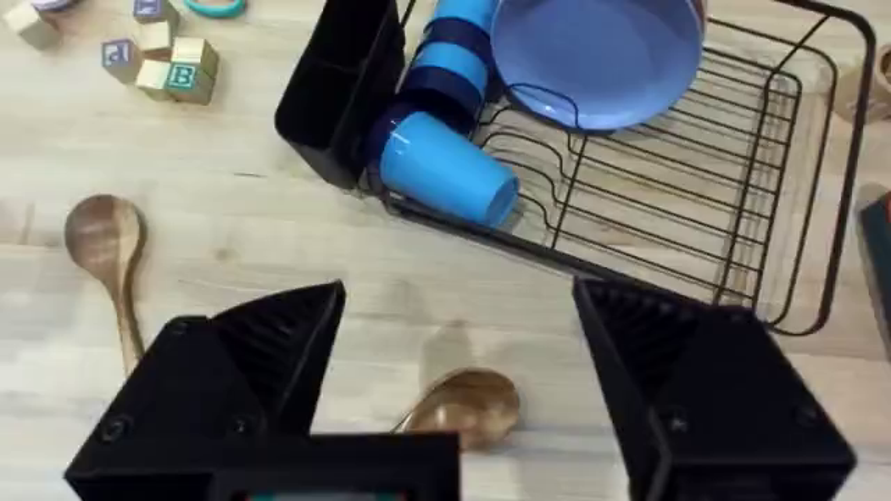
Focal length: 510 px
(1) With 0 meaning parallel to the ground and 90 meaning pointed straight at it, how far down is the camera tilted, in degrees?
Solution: 77 degrees
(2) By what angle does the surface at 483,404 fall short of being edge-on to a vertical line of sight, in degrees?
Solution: 77 degrees
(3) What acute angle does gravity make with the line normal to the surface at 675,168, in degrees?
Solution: 1 degree
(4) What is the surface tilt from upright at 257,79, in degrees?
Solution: 90 degrees
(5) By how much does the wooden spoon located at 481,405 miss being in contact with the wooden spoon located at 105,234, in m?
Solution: 0.247 meters
